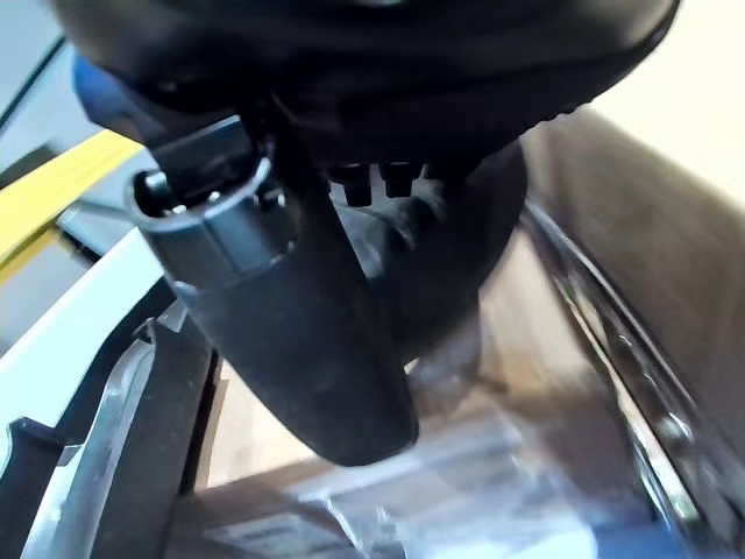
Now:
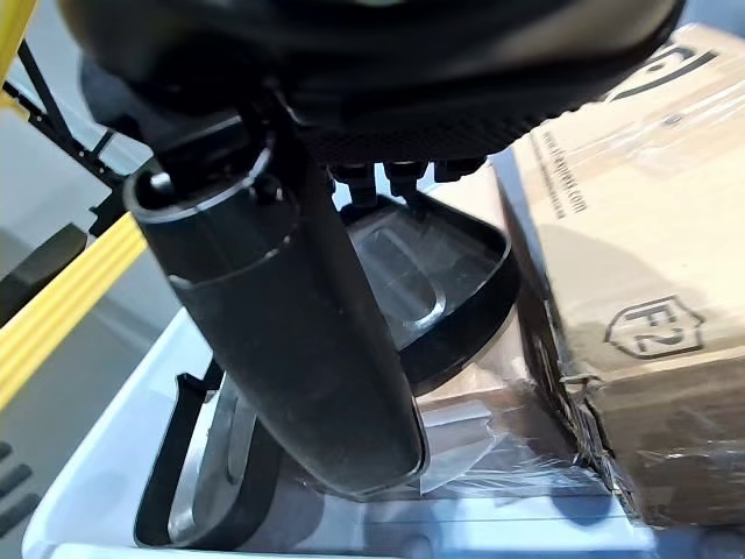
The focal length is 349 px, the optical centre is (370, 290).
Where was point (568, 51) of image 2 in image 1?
on the gripper
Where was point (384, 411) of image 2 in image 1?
on the gripper
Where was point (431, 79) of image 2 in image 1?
on the gripper
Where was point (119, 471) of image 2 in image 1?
out of view
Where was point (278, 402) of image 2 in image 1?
on the gripper
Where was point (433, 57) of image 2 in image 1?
on the gripper
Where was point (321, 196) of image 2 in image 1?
on the gripper
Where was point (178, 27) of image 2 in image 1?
on the gripper
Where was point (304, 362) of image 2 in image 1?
on the gripper
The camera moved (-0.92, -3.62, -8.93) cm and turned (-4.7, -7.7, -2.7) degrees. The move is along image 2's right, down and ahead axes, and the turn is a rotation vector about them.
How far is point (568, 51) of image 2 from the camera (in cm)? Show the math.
Match in image 1: it moves with the camera, so can't triangulate
Depth by eye: about 4.4 cm
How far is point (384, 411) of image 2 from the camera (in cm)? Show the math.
Match in image 1: it moves with the camera, so can't triangulate
Depth by eye: about 8.1 cm
